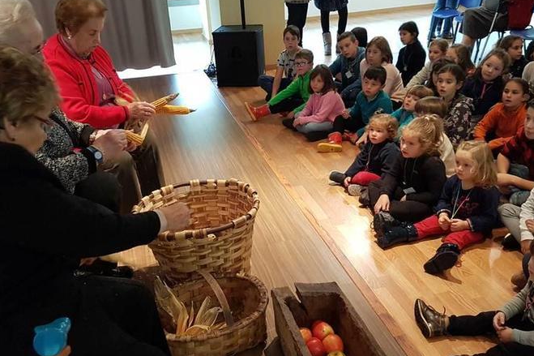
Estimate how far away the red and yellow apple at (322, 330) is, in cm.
171.2
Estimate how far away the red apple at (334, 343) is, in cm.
167.4
